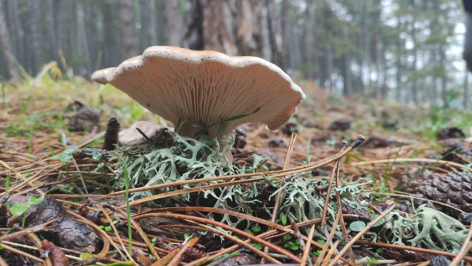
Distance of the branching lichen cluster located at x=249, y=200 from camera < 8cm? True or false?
false
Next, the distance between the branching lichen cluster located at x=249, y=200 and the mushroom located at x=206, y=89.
51mm
